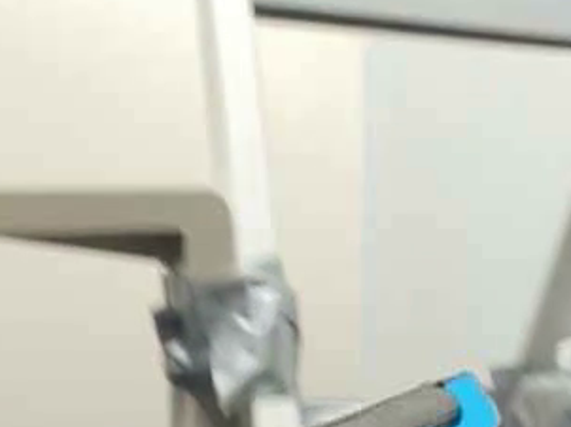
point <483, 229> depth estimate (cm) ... 65
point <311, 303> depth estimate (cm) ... 115
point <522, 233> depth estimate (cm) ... 61
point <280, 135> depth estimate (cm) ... 115
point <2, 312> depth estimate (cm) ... 105
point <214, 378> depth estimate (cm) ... 36
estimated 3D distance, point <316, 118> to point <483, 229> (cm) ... 56
